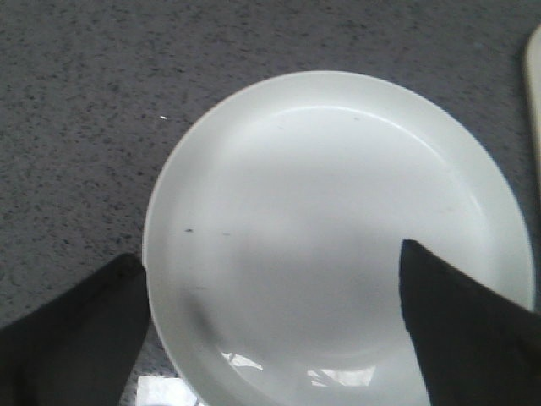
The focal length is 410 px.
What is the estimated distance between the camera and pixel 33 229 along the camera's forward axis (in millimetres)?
224

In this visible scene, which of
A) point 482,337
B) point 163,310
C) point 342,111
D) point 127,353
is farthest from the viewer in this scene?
point 342,111

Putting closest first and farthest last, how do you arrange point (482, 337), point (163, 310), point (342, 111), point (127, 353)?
point (482, 337) → point (127, 353) → point (163, 310) → point (342, 111)

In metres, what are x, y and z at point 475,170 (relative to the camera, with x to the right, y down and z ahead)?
(0.106, -0.007, 0.218)

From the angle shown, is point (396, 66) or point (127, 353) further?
point (396, 66)

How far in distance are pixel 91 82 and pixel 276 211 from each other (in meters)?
0.135

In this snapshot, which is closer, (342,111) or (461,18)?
(342,111)

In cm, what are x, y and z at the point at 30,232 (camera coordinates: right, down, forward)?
(-12.9, 2.6, 22.4)

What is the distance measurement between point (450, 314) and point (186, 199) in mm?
158

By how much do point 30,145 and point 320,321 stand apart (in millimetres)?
188

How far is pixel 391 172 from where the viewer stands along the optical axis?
23.0 cm

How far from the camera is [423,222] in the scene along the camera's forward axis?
0.730ft

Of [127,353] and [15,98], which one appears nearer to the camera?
[127,353]

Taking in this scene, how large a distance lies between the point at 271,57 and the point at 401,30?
0.082 metres

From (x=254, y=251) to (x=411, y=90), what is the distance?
13.2cm

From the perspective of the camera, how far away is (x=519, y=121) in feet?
0.787

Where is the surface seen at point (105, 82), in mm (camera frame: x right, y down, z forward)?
(-99, -60, 248)

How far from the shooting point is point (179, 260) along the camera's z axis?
0.219m

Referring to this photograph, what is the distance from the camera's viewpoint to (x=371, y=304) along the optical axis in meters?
0.210

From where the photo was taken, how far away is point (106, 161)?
0.770 ft

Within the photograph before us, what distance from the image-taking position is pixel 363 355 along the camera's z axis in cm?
20.3

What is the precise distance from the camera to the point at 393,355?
20.3 centimetres

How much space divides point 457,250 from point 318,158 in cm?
8.8
